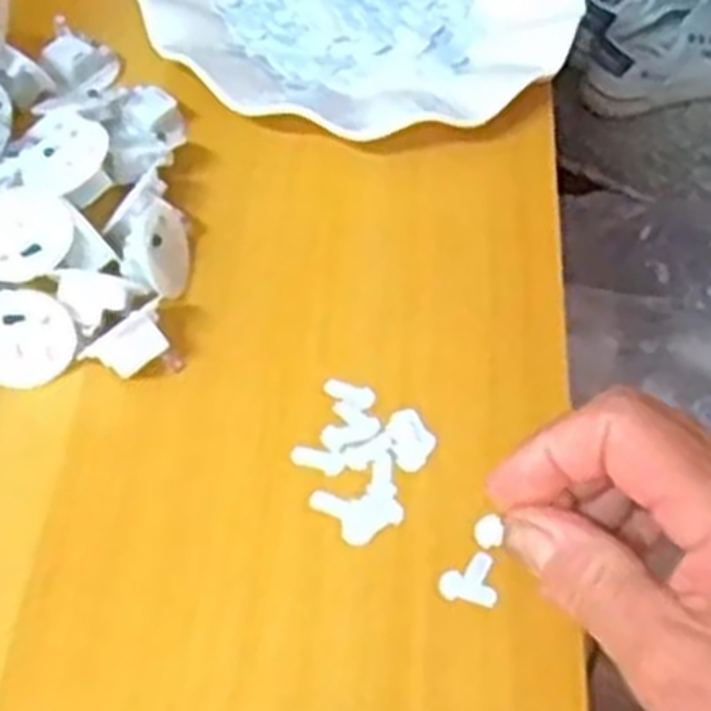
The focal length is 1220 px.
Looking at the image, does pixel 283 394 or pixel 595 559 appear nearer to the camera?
pixel 595 559

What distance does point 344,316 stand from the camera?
0.435 meters

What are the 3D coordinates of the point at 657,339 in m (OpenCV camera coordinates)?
(0.228, -0.013, 0.916)

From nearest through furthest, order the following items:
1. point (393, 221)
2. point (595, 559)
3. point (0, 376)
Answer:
point (595, 559) → point (0, 376) → point (393, 221)

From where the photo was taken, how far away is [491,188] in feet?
1.551

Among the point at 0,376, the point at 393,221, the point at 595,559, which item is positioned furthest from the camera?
the point at 393,221

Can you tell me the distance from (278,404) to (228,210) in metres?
0.092

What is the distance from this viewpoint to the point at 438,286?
446 mm

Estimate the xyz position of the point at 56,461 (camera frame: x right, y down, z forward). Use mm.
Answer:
(-91, 31, 385)

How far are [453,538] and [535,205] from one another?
150mm

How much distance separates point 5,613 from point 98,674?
3.2 cm

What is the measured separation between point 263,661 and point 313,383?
0.313 ft

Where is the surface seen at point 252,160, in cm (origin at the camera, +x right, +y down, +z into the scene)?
(-4.0, -7.7, 47.7)

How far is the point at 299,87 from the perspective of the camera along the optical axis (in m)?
0.500

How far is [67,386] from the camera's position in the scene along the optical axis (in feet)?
1.316

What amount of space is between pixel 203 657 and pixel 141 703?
2.0cm

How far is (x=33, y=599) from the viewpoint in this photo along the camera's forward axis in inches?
14.10

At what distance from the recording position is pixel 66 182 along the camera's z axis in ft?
1.374

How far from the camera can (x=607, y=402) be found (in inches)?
12.93

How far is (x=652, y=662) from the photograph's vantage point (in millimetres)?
310

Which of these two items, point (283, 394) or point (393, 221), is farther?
point (393, 221)

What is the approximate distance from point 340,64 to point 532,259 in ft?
0.413
